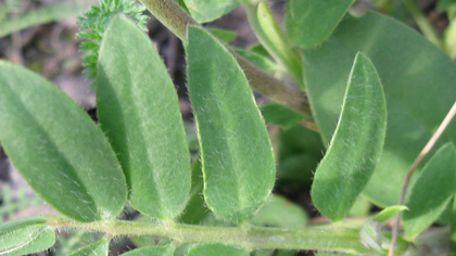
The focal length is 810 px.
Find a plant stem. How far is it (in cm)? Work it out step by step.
Pixel: (229, 235)
Edges: (47, 222), (376, 255)
Apparent size = √((376 - 47)² + (255 - 222)²) = 331 px
Real size ≈ 4.6 cm
Distance from the camera = focal length · real size / apparent size = 810 · 4.6 / 331 = 11.3 cm
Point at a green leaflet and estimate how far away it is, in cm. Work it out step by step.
Pixel: (142, 120)
Edges: (116, 16), (168, 218)
Apparent size = √((168 - 116)² + (218 - 16)²) = 209 px
Real size ≈ 2.7 cm
Distance from the camera = focal length · real size / apparent size = 810 · 2.7 / 209 = 10.5 cm
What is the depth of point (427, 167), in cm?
11.6
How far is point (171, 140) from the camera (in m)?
0.105
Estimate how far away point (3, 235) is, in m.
0.104
